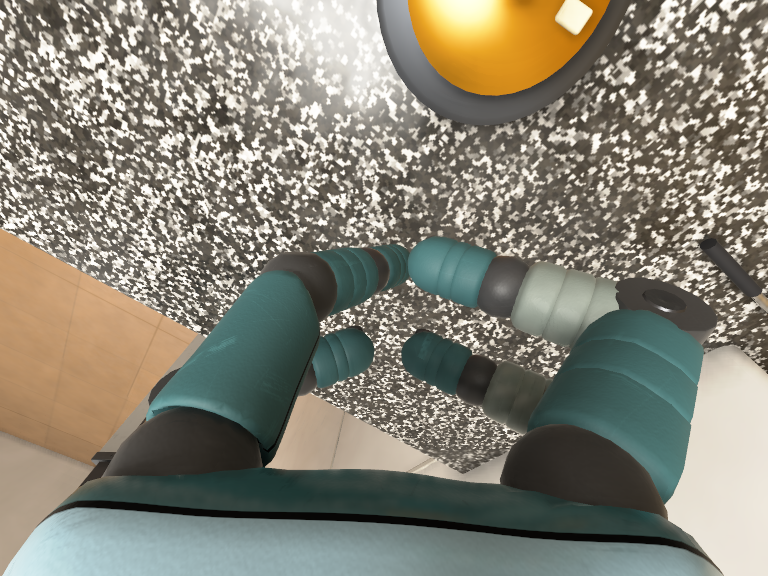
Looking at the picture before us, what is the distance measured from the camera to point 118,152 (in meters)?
0.30

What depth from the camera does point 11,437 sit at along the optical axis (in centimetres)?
255.9

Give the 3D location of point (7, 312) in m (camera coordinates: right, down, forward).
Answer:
(-2.015, 0.131, 1.787)

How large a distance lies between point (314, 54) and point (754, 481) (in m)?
0.49

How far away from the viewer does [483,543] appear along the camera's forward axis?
0.099 feet

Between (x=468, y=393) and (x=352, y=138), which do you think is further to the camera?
(x=352, y=138)

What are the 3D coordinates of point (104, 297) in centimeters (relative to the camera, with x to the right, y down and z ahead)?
(-138.3, 4.7, 165.1)

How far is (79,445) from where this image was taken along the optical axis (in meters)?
2.55

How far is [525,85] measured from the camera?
0.20 metres

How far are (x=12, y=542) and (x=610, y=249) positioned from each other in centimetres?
377.0

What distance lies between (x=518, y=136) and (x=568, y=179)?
2.25 inches

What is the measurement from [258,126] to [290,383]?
0.28 metres

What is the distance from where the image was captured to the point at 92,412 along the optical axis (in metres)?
2.26

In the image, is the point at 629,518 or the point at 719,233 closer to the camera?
the point at 629,518

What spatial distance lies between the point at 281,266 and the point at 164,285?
1.269 feet

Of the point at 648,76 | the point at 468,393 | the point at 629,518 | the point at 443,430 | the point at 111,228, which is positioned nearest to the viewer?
the point at 629,518

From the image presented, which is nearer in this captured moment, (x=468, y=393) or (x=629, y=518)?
(x=629, y=518)

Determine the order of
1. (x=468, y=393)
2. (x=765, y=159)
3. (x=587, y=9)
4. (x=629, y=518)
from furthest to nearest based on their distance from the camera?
1. (x=765, y=159)
2. (x=587, y=9)
3. (x=468, y=393)
4. (x=629, y=518)

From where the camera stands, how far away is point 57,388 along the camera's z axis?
2144 millimetres

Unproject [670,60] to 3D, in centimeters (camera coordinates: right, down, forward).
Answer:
(19.5, -15.5, 22.7)

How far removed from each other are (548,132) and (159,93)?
0.31 m

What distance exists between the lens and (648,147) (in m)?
0.26

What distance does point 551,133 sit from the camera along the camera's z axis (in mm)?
259
